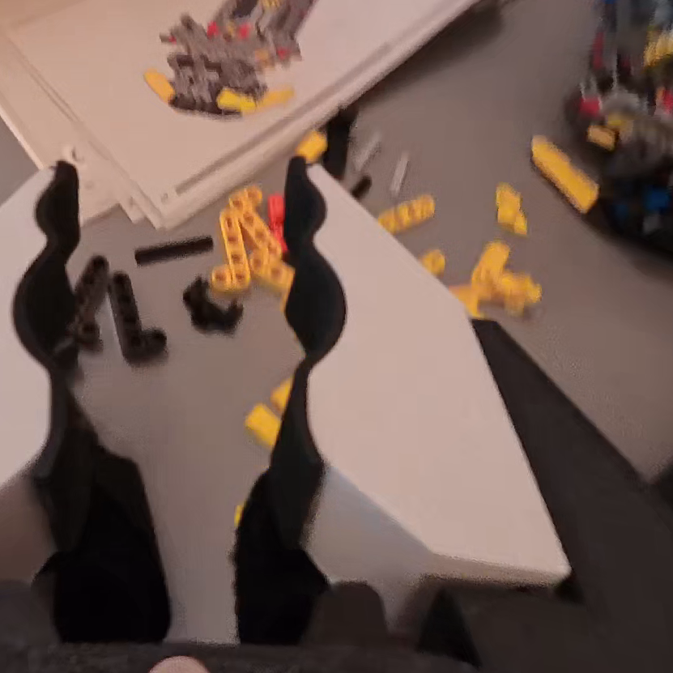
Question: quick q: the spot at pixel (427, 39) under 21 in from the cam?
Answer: Yes

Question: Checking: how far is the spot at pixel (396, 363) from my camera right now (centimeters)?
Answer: 9.2 cm

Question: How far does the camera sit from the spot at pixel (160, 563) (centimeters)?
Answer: 20.9 cm

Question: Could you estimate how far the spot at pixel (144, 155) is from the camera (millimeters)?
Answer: 249 mm

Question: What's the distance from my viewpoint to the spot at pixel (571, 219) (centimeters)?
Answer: 33.3 cm

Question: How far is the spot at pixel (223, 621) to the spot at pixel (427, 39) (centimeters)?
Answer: 28.4 cm

